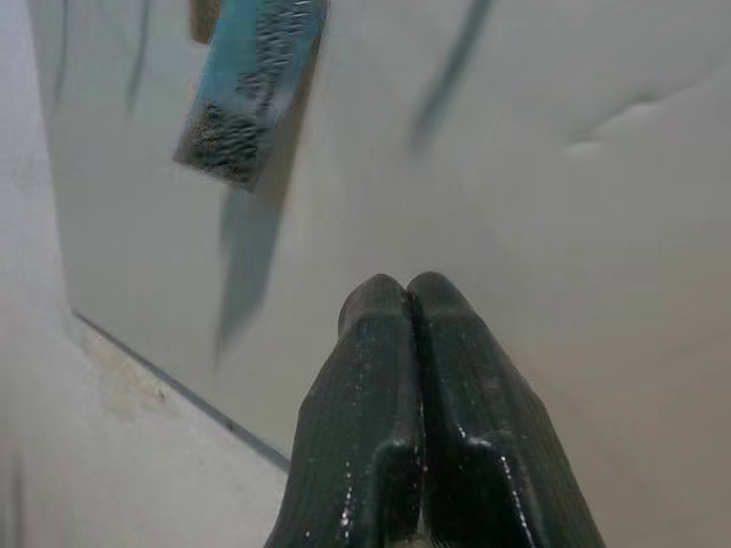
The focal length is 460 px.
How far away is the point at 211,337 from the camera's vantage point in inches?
6.40

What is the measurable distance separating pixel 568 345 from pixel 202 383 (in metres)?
0.14

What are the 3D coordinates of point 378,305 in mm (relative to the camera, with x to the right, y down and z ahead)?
(3, 7, 85)

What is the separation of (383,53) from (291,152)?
1.36 inches

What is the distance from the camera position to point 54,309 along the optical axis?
273 millimetres

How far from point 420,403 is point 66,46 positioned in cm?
20.6

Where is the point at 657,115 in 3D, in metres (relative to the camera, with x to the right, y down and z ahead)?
(0.046, -0.024, 0.072)

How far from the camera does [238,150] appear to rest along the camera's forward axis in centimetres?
11.7

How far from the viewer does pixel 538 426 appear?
2.52 inches

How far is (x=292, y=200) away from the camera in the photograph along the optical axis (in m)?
0.12

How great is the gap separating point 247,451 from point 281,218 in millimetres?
89

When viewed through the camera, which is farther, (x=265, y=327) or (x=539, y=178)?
(x=265, y=327)

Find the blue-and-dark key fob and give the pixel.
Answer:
(248, 87)

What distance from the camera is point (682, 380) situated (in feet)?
0.25

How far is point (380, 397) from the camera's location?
0.06 m

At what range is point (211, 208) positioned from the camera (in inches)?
5.72

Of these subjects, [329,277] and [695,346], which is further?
[329,277]
